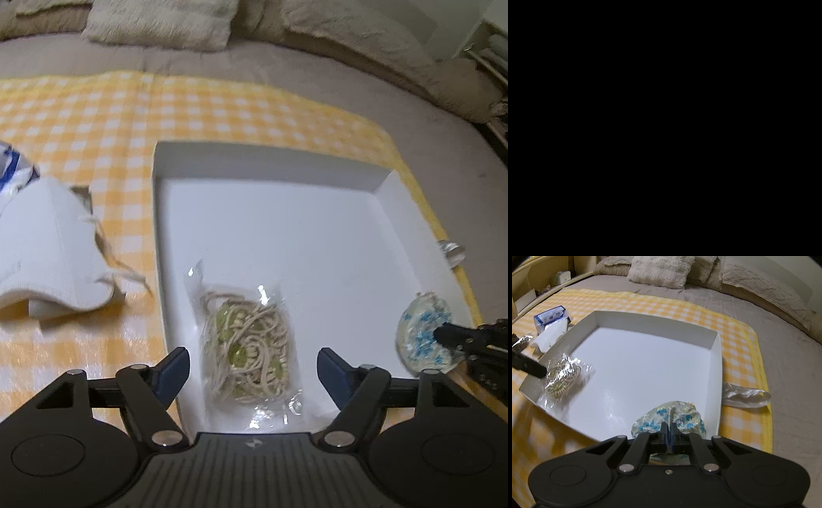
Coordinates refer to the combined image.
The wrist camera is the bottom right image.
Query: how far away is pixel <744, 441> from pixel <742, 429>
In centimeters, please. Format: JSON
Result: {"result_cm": 2}
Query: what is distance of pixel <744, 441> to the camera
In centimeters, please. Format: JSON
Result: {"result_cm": 20}
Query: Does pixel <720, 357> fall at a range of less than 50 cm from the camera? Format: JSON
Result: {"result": true}
